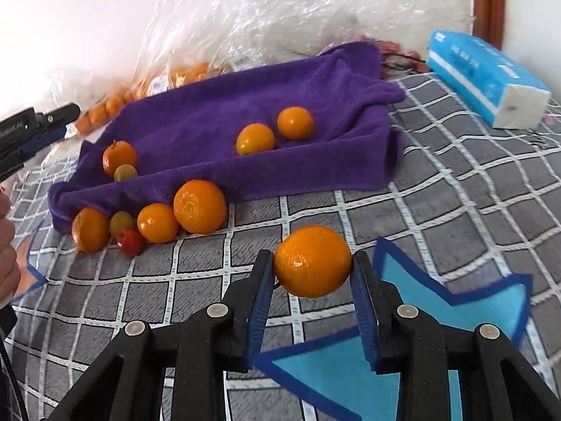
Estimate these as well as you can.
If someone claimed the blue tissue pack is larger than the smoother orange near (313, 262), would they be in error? no
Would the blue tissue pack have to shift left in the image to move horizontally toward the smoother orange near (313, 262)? yes
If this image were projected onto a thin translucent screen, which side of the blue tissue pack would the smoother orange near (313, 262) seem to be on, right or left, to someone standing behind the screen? right
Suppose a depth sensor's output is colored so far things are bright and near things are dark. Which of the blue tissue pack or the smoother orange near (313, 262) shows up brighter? the blue tissue pack
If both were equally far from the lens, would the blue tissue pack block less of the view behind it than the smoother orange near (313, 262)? no
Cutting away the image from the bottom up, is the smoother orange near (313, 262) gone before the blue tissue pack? yes
